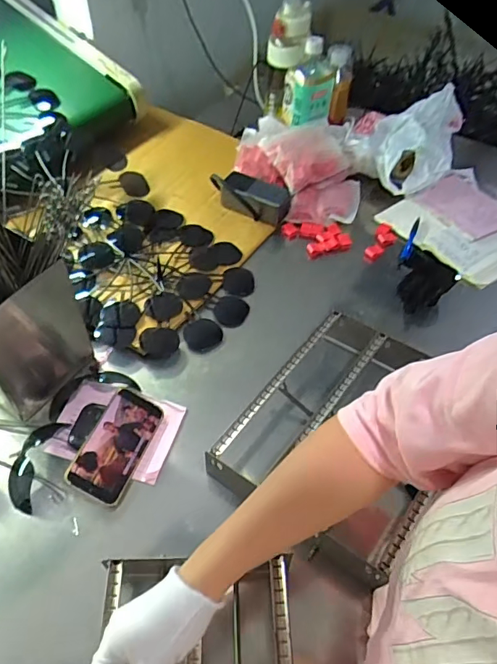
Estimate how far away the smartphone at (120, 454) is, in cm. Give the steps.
Opposite edges: (145, 397), (86, 495)
True size parallel to the image plane ≈ 15.4 cm
Apparent size = sqrt((145 - 86)^2 + (495 - 397)^2) = 114 px
Focal length ≈ 480 px
Depth = focal length * true size / apparent size = 480 * 15.4 / 114 = 64.8 cm
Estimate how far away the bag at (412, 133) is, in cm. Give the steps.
Opposite edges: (352, 166), (463, 120)
True size parallel to the image plane ≈ 23.9 cm
Apparent size = sqrt((463 - 352)^2 + (166 - 120)^2) = 120 px
Depth = focal length * true size / apparent size = 480 * 23.9 / 120 = 95.6 cm
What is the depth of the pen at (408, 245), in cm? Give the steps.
Opposite edges: (419, 219), (399, 266)
True size parallel to the image plane ≈ 9.3 cm
Apparent size = sqrt((419 - 399)^2 + (266 - 219)^2) = 51 px
Depth = focal length * true size / apparent size = 480 * 9.3 / 51 = 87.5 cm
